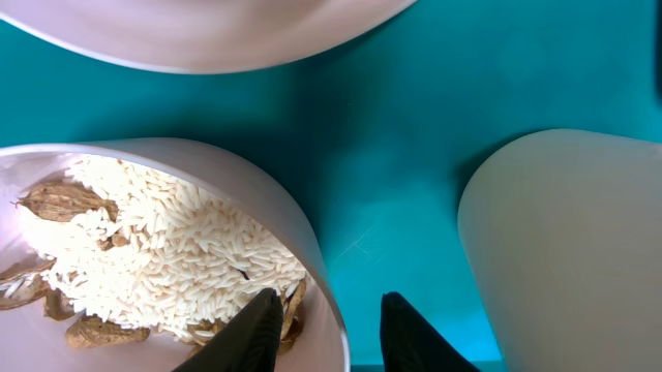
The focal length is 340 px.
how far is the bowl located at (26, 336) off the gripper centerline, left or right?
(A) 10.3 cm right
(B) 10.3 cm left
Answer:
(B)
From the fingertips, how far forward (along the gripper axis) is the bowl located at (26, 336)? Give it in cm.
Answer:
0.8 cm
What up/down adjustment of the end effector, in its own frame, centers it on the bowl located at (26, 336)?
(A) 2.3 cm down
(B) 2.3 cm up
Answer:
(A)
